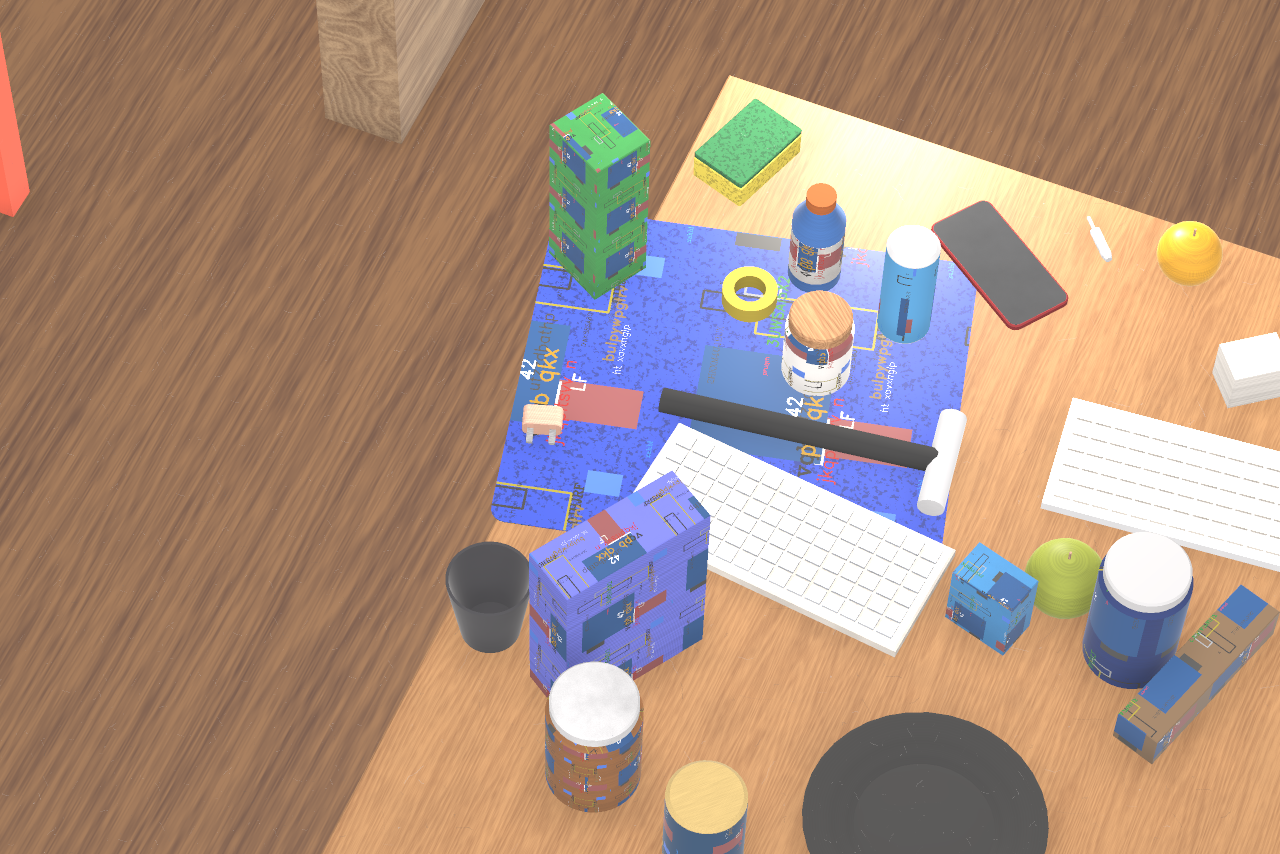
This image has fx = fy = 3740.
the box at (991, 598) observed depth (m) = 3.48
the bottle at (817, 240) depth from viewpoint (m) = 3.70
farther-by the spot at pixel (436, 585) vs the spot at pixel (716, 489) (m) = 0.96
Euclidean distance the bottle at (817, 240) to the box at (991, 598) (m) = 0.43
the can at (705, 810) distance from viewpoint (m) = 3.31
